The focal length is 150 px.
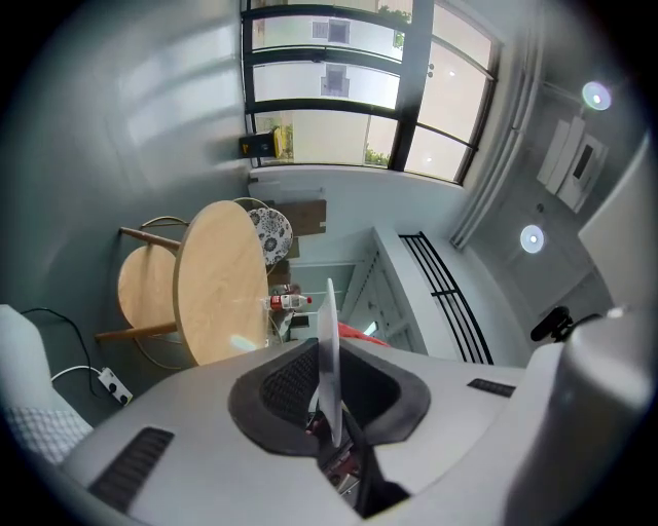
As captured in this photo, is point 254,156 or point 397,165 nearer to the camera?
point 254,156

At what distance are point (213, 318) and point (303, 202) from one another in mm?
2312

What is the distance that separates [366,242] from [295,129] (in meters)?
2.552

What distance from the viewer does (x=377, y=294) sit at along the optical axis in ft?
11.208

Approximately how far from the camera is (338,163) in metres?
2.396

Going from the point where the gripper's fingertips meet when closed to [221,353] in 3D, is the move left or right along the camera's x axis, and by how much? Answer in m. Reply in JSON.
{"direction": "left", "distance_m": 0.246}

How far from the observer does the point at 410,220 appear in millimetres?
3016

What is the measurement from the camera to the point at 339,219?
285.8cm

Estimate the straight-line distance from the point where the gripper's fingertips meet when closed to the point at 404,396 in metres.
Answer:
0.069

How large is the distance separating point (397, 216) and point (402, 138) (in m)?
1.455

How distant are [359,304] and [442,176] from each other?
401.9 centimetres

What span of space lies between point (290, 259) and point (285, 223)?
2.546m

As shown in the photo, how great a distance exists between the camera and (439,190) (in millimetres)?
2523

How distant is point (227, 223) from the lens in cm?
37.5

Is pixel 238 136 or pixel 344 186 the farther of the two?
pixel 344 186

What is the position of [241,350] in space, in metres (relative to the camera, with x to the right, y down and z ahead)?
(-0.246, 0.256, 0.382)

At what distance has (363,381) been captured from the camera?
72 mm

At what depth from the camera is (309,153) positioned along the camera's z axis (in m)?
2.227

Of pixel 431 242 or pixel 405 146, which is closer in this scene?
pixel 405 146

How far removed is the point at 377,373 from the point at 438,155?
369.0cm

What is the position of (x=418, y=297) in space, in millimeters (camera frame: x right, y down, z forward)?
(1331, 500, 2012)

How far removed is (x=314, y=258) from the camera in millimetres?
3572

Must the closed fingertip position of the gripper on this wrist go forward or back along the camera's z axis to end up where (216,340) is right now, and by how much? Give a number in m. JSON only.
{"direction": "forward", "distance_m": 0.166}

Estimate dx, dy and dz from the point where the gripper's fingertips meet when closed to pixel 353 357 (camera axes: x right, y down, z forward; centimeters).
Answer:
(0.8, 0.2, -2.8)

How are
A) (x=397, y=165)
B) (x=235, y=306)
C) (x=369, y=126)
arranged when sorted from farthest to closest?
(x=397, y=165) → (x=369, y=126) → (x=235, y=306)

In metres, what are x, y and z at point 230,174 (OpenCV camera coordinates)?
(-1.137, -1.061, 1.537)

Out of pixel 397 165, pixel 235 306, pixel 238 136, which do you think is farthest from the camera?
pixel 397 165
